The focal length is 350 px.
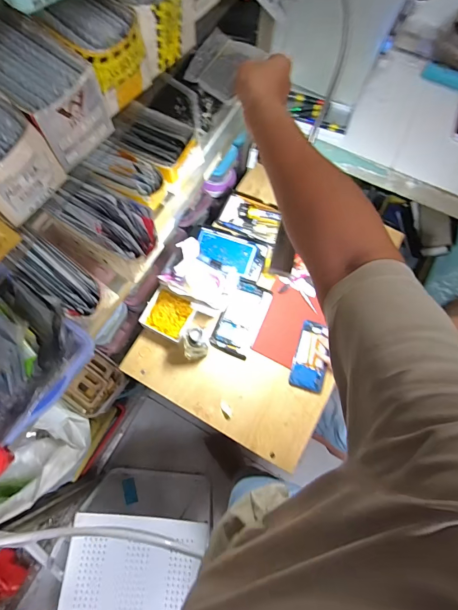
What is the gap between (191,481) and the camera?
1.372 meters

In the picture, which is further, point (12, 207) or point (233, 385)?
point (233, 385)

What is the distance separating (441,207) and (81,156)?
2.839 ft

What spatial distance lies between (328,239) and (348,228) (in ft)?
0.073

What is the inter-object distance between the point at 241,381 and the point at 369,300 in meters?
0.541

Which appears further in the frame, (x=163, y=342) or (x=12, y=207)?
(x=163, y=342)

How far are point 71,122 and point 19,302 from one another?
27.7 centimetres

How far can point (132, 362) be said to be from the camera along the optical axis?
805 mm

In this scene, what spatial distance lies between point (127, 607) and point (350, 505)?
983 millimetres

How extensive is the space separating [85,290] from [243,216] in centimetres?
52.8

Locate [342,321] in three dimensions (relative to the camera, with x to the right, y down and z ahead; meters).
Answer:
(0.102, 0.015, 0.315)

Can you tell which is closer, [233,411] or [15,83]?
[15,83]

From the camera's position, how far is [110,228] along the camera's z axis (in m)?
0.495

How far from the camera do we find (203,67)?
1.926ft

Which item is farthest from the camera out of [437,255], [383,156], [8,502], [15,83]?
[437,255]

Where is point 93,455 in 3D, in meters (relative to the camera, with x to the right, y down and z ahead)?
(-0.454, 0.504, 1.146)

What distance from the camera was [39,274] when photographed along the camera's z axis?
20.26 inches

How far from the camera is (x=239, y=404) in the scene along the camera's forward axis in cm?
78.9

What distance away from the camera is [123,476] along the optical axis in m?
1.356

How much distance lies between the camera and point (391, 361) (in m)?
0.256

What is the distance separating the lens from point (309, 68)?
83.3 centimetres

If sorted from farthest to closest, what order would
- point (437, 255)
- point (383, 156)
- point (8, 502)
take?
1. point (437, 255)
2. point (383, 156)
3. point (8, 502)

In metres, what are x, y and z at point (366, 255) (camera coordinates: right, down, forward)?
(0.133, -0.048, 0.341)
